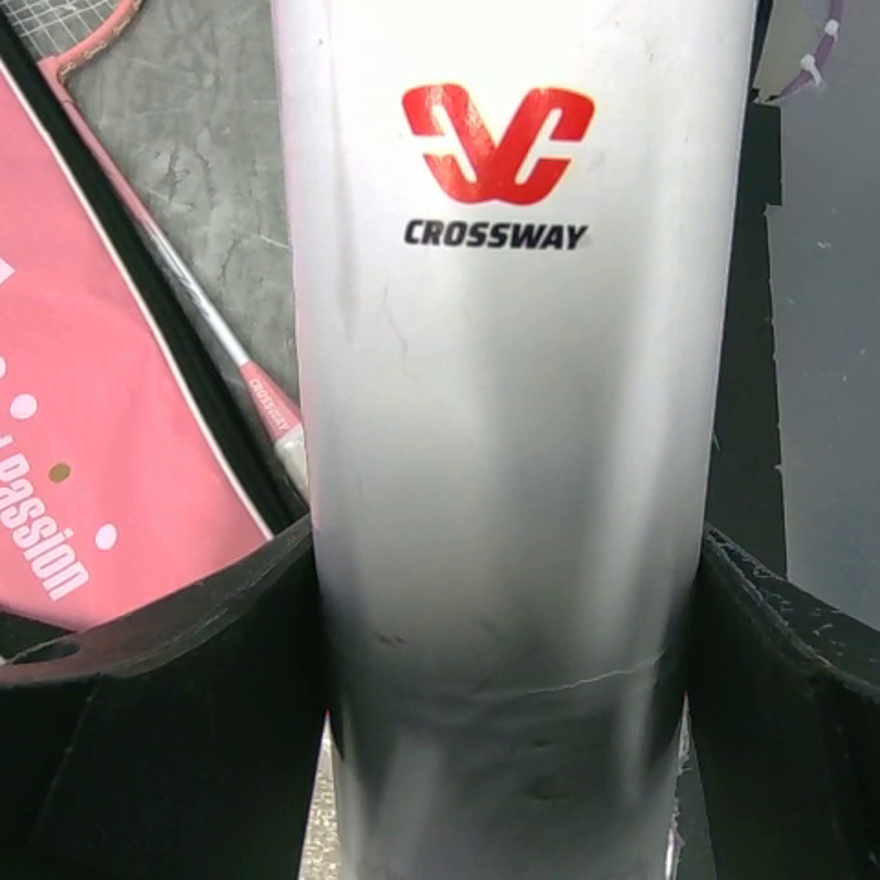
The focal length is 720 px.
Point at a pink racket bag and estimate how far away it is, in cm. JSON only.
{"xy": [107, 450], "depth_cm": 30.1}
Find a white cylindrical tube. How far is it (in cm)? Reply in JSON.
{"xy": [510, 173], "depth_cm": 7.7}
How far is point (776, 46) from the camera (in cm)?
41.8
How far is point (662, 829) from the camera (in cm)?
12.2
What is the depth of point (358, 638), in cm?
10.1
